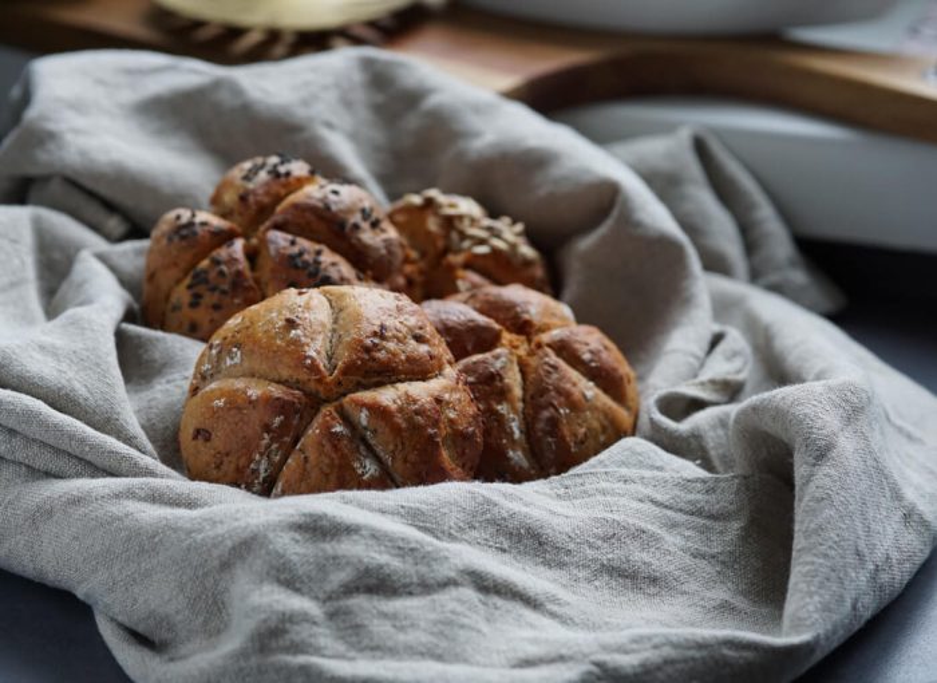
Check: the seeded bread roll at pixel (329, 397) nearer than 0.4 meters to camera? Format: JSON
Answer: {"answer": false}
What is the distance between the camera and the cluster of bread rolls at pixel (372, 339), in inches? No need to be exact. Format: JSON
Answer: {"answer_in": 26}
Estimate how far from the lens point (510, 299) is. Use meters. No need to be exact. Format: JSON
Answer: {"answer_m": 0.73}
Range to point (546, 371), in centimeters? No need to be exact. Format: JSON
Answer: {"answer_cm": 70}
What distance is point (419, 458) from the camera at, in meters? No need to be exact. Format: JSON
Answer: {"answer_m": 0.65}
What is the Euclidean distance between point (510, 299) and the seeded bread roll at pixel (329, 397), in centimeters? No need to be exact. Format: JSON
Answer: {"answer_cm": 11}
